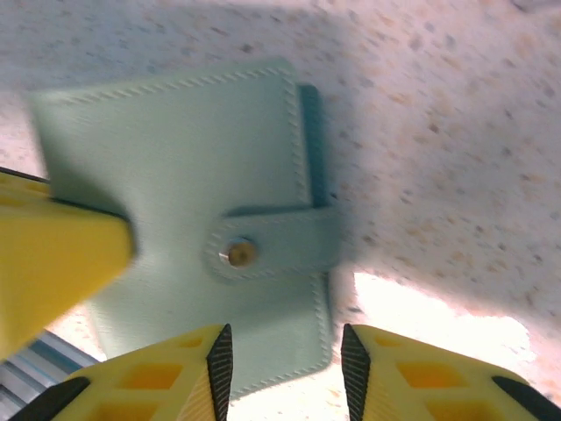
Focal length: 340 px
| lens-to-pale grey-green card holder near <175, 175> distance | 0.098 m |
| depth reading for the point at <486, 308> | 0.113 m |
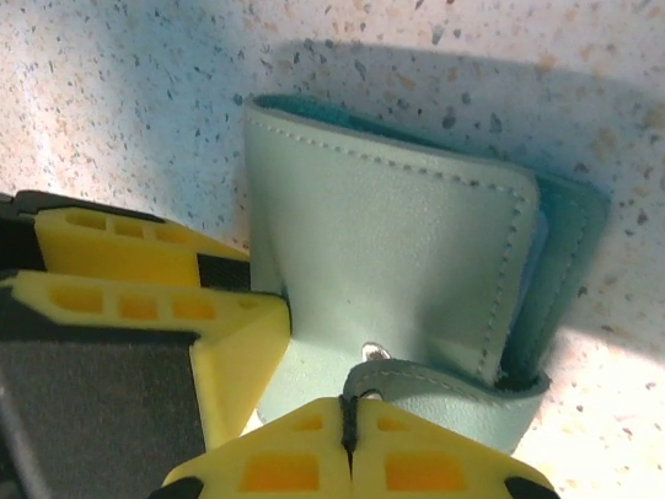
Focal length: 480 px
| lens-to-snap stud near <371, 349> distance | 0.112 m |
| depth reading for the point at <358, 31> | 0.103 m |
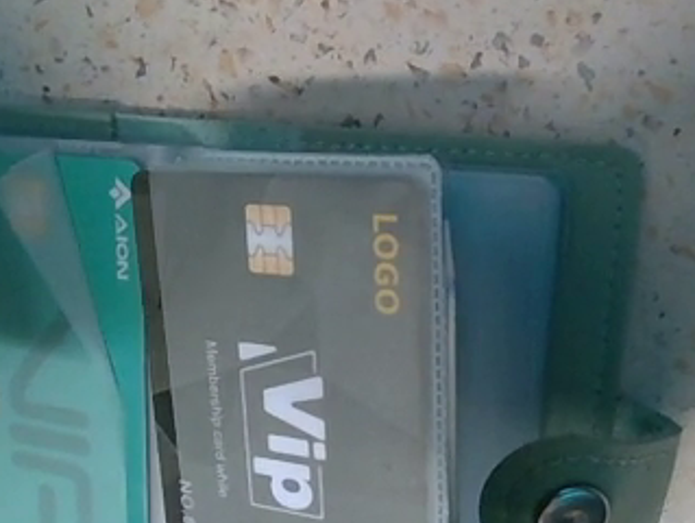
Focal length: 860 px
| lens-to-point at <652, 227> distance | 0.131 m |
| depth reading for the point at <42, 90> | 0.185 m |
